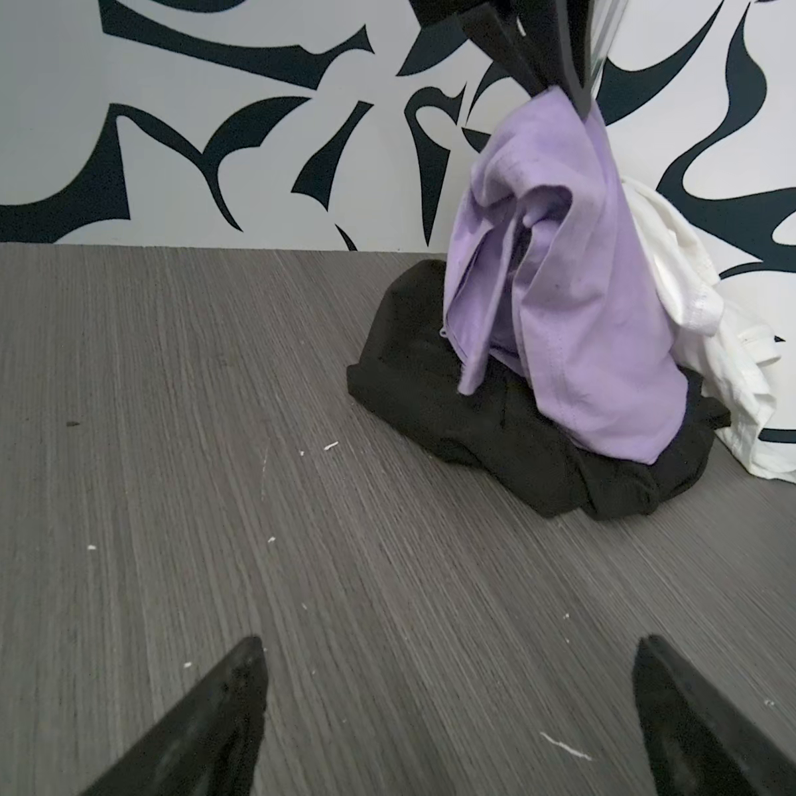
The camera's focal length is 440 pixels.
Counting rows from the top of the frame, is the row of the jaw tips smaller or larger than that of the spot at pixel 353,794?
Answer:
smaller
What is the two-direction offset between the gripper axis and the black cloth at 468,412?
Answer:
right by 0.4in, down by 1.9in
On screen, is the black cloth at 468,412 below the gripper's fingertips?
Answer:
no
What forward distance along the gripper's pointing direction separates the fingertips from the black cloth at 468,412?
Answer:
approx. 7.4in
